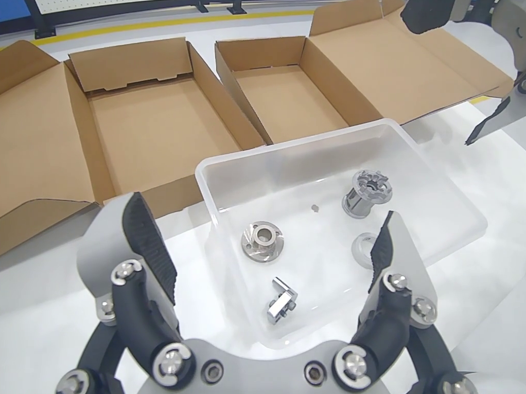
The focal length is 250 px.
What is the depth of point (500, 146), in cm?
51.6
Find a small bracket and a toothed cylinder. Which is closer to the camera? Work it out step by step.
Small bracket: at (280, 306), depth ≈ 27.6 cm
Toothed cylinder: at (367, 192), depth ≈ 33.6 cm
Depths: 27.6 < 33.6
Closer to the camera: small bracket
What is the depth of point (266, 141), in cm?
36.3
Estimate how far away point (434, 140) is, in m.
0.495
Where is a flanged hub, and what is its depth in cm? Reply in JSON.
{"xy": [263, 241], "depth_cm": 33.3}
